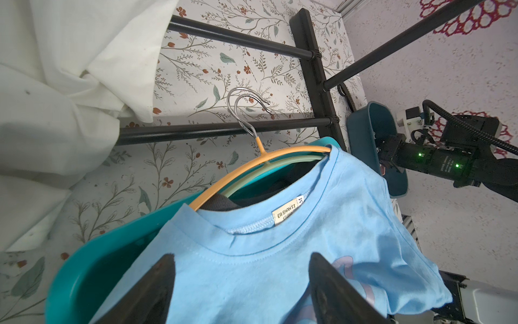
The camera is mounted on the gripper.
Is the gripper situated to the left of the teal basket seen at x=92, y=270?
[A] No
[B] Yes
A
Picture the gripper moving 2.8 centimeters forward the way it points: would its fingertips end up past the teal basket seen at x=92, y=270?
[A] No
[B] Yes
B
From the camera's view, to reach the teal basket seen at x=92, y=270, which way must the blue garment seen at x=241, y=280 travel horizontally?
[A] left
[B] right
A
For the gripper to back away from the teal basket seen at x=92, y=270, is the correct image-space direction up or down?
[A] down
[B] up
B
